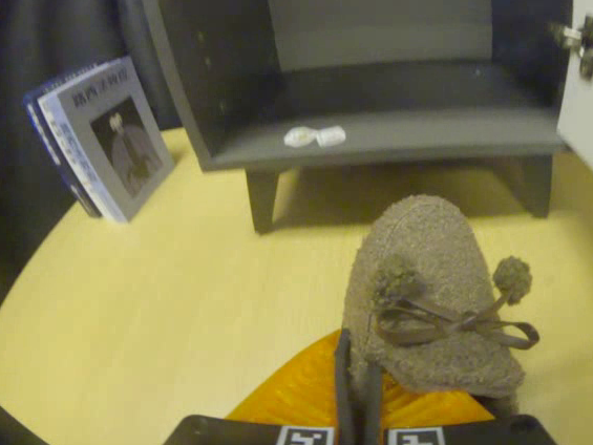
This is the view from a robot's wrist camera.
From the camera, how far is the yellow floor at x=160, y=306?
36.2 cm.

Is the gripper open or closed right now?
Closed, pinching the slipper

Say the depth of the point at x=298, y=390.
10.2 cm.

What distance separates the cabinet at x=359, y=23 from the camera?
43.3 cm.

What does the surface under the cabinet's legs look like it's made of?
Light-coloured wood

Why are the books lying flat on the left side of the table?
The books on the left are actually standing upright, not lying flat.

